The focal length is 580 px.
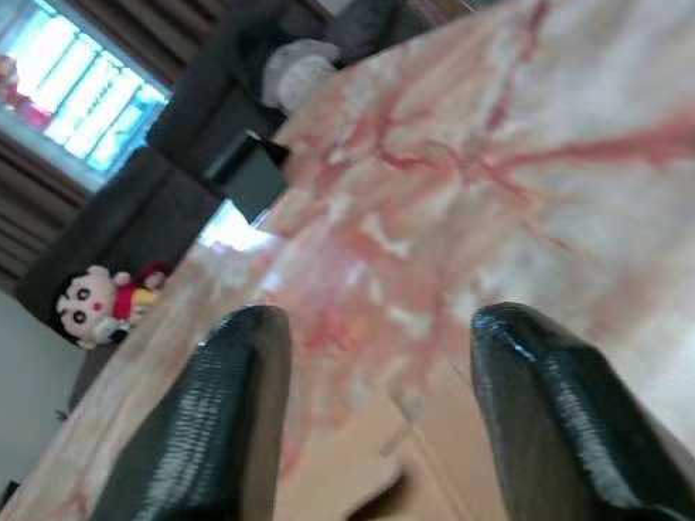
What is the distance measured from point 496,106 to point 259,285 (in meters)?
0.24

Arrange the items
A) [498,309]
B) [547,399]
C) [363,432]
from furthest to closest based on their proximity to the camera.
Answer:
[363,432] > [498,309] > [547,399]

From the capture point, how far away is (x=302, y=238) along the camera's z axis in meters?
0.47

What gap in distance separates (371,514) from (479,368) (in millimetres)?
122

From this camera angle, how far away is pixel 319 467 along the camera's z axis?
0.25 m

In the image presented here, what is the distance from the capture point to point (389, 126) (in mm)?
462

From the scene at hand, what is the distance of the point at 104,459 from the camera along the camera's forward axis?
20.99 inches

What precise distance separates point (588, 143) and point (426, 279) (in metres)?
0.09

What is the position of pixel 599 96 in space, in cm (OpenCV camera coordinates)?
(11.4, -7.4, 26.5)

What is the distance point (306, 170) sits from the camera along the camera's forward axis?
0.59 m

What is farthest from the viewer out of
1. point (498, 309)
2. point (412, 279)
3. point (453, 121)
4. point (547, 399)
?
point (453, 121)

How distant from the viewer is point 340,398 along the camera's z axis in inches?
10.88

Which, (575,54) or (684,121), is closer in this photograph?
(684,121)

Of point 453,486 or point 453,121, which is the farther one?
point 453,121

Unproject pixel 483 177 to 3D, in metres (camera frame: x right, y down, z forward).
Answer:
(0.070, -0.042, 0.299)

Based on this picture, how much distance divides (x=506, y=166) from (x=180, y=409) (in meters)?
0.25

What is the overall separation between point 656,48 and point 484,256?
11.7cm

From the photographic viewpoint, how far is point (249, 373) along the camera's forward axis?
70mm

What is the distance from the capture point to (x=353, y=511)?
205 millimetres

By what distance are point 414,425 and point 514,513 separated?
0.454 feet

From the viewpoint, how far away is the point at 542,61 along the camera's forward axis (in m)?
0.33

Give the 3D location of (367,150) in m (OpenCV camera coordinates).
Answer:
(0.016, -0.089, 0.470)
